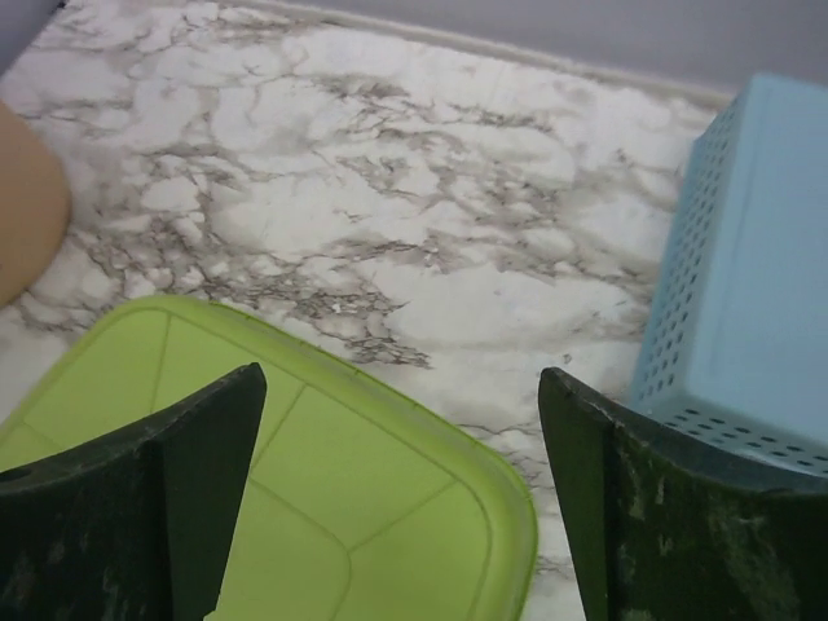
Would the horizontal pixel coordinate of the centre be smaller than that of the blue basket located at x=731, y=371? yes
Suppose the blue basket located at x=731, y=371 and a cup placed at the exact middle of the image trade positions. Which way does the cup travel, right or left? right
